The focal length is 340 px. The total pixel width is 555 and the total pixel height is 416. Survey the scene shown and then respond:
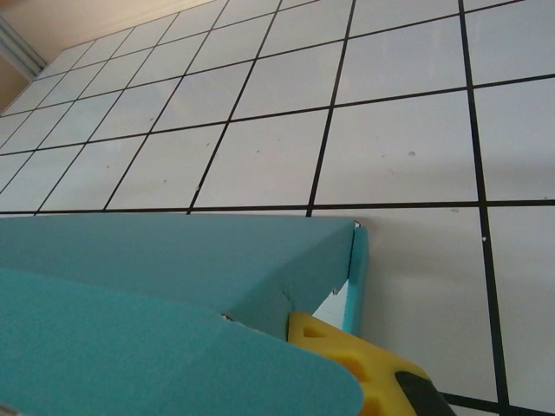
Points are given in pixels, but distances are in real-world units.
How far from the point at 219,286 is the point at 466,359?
12.7cm

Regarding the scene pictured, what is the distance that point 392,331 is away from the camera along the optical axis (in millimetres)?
166

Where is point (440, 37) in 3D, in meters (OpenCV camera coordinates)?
(0.135, -0.145, 0.282)

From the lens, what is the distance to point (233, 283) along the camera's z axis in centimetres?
8.1

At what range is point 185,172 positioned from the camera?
30.0 centimetres

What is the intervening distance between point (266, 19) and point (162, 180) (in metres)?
0.257

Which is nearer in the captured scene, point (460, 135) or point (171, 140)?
point (460, 135)

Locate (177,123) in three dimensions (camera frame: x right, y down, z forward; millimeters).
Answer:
(-104, -92, 355)

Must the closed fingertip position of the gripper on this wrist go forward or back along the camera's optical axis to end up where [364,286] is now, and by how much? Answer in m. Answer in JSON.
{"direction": "forward", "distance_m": 0.090}

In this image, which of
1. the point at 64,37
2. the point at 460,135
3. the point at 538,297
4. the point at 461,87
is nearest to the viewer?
the point at 538,297

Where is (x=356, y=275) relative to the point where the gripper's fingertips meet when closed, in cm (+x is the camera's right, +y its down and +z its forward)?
(3.9, -0.1, 8.5)

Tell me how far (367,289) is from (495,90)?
16.5cm

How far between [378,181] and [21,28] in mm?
796

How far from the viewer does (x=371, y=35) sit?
0.320 meters

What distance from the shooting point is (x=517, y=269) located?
0.530 ft

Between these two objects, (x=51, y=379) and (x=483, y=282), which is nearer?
(x=51, y=379)

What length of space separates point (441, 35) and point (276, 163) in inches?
6.95

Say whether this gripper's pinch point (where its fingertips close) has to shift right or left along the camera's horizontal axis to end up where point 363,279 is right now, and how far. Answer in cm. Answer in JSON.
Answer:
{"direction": "right", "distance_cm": 4.4}

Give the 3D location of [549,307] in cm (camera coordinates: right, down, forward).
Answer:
(11.9, 4.2, 14.8)

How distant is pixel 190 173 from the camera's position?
0.972 ft

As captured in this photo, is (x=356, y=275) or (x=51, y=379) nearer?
(x=51, y=379)

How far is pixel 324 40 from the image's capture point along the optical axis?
345mm

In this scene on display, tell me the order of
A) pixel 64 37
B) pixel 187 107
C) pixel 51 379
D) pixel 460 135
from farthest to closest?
1. pixel 64 37
2. pixel 187 107
3. pixel 460 135
4. pixel 51 379

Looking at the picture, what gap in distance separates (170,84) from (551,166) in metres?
0.385

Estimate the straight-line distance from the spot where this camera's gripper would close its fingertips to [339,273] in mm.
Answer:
70

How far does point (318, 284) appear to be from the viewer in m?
0.123

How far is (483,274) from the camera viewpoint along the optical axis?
16.6cm
